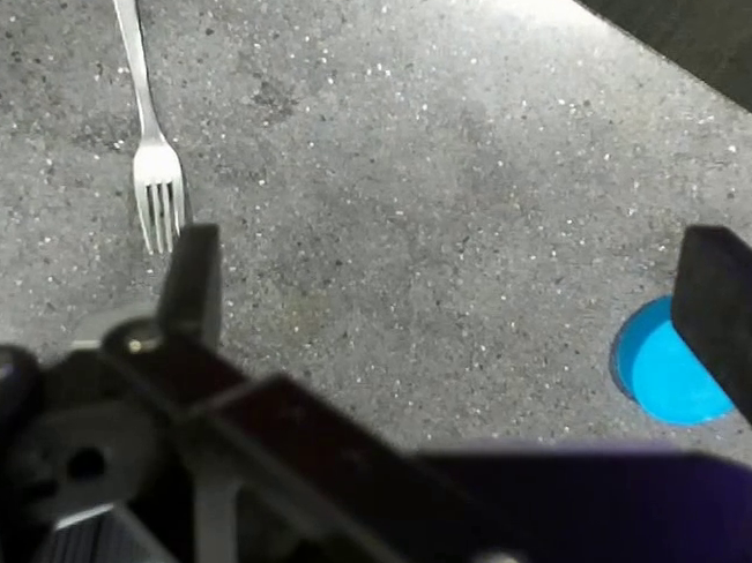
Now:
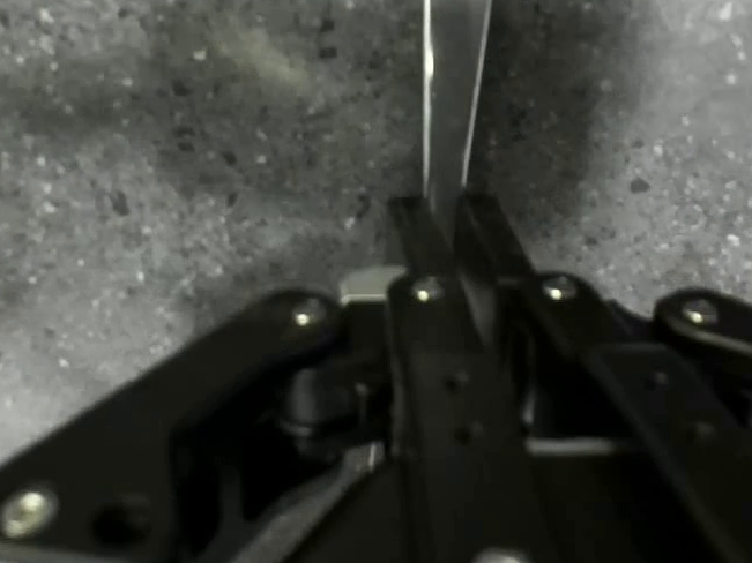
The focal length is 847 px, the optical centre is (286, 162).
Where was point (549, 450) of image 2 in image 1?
on the gripper
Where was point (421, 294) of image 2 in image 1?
on the gripper
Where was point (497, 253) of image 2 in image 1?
on the gripper
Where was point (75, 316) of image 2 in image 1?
out of view
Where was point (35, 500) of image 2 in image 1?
on the gripper
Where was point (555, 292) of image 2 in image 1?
on the gripper
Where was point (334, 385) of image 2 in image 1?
on the gripper
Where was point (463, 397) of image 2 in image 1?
on the gripper
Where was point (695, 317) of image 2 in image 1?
on the gripper
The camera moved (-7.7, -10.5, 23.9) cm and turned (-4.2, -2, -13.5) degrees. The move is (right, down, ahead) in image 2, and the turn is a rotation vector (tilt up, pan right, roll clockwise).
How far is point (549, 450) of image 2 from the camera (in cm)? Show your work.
In image 1: it moves with the camera, so can't triangulate
Depth by eye ≈ 9.7 cm
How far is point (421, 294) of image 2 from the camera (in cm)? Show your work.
In image 1: it moves with the camera, so can't triangulate
Depth by eye ≈ 12.6 cm
